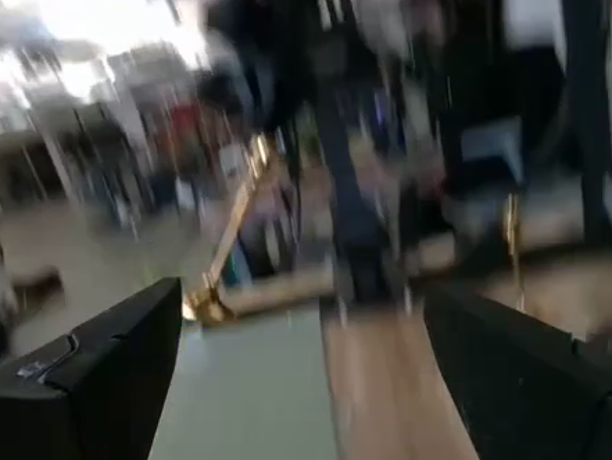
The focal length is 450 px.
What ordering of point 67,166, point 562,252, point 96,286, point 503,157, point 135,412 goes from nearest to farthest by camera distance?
point 135,412 < point 562,252 < point 503,157 < point 96,286 < point 67,166

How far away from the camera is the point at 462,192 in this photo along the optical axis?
6.883 feet

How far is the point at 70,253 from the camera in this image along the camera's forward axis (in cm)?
462.5

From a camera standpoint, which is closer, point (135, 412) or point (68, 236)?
point (135, 412)

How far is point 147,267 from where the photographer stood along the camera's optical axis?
4152 millimetres

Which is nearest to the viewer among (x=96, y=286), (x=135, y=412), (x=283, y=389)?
(x=135, y=412)

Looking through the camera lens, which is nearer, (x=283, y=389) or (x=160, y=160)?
(x=283, y=389)

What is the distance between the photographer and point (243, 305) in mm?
903

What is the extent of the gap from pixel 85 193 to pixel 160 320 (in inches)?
204.12

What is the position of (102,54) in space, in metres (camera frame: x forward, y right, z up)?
(4.319, -2.043, 1.752)

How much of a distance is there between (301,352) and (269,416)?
0.273 feet

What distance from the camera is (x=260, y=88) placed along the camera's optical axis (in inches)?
16.71

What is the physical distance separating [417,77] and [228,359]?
81.12 inches

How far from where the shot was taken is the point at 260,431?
1.115 ft

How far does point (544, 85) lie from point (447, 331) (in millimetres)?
2152

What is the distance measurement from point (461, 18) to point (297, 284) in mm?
1817

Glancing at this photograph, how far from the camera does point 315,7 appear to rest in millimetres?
449

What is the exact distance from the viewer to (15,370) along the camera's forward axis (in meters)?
0.06

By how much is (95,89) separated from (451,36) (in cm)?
362.0

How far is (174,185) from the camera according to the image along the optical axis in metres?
4.80

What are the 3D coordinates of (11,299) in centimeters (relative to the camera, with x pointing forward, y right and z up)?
(370.4, -257.7, -60.9)

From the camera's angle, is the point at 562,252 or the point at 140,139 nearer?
the point at 562,252

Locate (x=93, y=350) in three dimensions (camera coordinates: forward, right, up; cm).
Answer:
(6.5, -3.2, -1.8)
